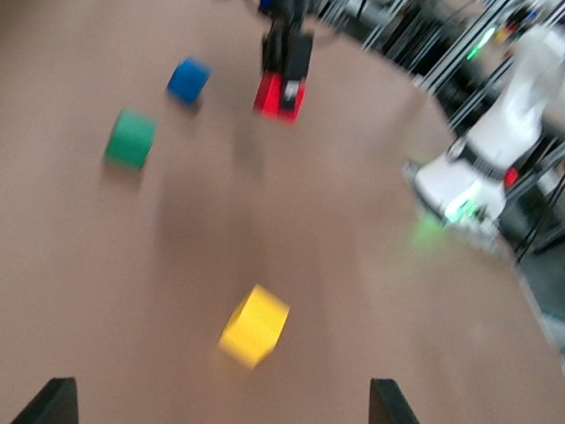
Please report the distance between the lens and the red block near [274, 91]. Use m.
0.653m.
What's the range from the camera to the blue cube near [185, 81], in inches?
32.1in.
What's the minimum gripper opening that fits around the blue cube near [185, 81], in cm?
5.4cm.
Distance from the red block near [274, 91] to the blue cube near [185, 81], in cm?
22.1cm.
